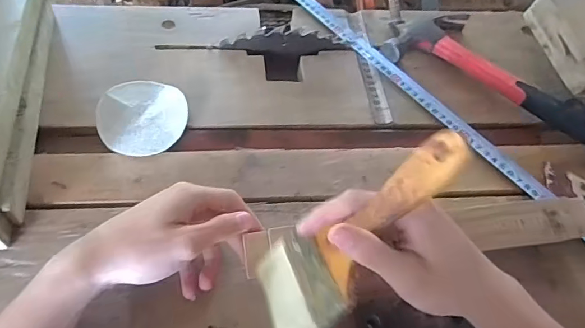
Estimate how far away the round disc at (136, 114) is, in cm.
46.2
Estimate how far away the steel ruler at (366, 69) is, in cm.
55.0
